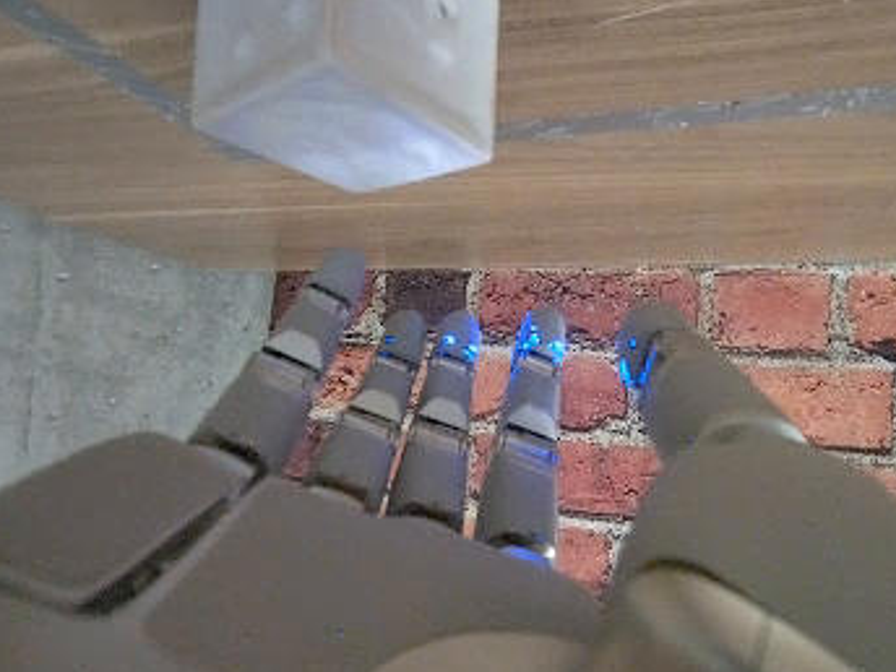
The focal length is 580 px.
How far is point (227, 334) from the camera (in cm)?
60.6
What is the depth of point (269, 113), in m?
0.128
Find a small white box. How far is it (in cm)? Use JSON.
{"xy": [345, 29], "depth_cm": 11.2}
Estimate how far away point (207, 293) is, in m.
0.581
